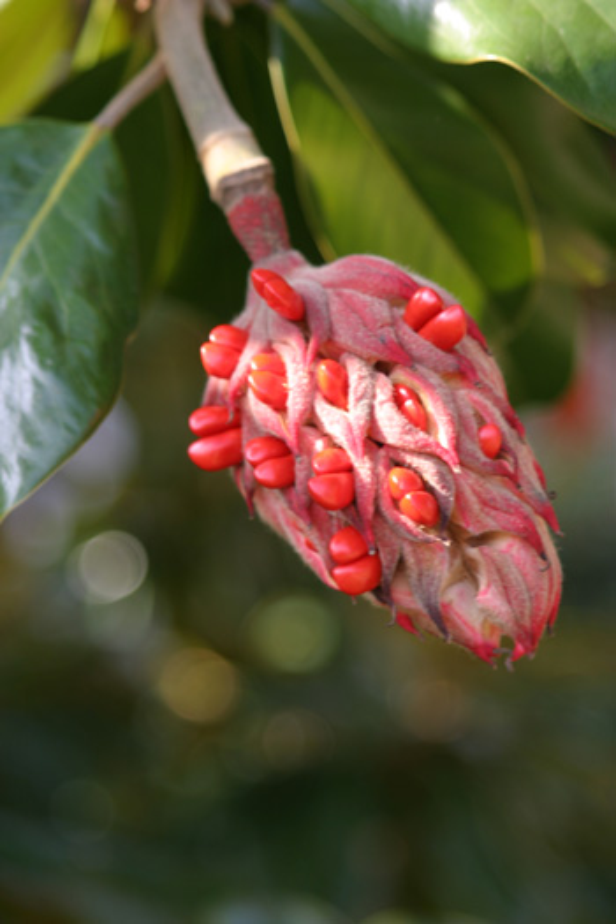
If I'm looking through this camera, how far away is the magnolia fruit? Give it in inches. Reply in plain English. The magnolia fruit sits 12.5 in from the camera.
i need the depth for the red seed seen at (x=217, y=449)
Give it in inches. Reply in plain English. The distance from the camera to the red seed seen at (x=217, y=449) is 13.1 in.
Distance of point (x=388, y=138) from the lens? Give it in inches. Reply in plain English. The depth of point (x=388, y=138) is 17.4 in.
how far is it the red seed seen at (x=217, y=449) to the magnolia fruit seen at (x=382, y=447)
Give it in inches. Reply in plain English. The estimated distance from the magnolia fruit seen at (x=382, y=447) to the red seed seen at (x=217, y=449) is 1.5 in.
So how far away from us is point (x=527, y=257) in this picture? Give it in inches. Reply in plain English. The distance between the lens and point (x=527, y=257) is 17.6 in.
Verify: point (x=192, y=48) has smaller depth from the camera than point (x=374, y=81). yep
